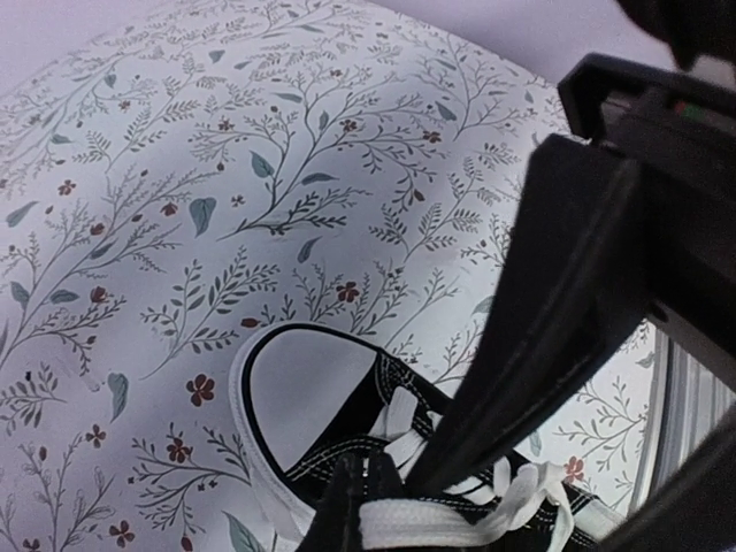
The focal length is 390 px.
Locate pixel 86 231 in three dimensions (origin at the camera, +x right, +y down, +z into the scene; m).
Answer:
(-0.194, -0.027, 0.227)

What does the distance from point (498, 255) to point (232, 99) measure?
0.266m

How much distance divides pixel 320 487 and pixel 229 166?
229mm

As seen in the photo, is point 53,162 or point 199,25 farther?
point 199,25

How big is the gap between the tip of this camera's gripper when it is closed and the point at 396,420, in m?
0.069

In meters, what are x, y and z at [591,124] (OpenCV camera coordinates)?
(0.052, -0.033, 0.075)

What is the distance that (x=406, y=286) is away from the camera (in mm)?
249

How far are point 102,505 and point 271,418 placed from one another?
0.113m

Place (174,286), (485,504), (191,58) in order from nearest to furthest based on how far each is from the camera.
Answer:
(485,504) < (174,286) < (191,58)

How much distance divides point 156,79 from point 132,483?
0.355 meters

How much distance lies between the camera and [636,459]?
0.207 meters

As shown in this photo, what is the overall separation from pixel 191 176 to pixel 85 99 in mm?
183

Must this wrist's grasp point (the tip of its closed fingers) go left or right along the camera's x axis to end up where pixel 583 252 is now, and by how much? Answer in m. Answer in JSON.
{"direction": "right", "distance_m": 0.035}

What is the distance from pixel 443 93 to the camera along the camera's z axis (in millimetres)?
382

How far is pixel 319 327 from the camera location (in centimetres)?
18.4

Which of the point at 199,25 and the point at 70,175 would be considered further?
the point at 199,25

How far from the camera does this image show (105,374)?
0.183m

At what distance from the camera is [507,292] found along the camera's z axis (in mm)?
69

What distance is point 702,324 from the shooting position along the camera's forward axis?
0.065 m

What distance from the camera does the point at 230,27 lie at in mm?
399

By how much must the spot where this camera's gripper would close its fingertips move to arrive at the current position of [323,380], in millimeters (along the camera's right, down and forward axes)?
(-18, -4, 72)

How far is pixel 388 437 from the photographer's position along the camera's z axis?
158mm

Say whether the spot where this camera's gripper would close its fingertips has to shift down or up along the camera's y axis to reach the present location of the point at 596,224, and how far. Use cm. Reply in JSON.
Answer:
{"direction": "up", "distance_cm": 5.9}

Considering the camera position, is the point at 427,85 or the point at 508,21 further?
the point at 508,21

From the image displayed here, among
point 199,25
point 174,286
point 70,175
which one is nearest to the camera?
point 174,286

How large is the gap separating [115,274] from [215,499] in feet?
0.490

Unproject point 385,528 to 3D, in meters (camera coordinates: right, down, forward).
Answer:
(0.004, 0.047, 0.062)
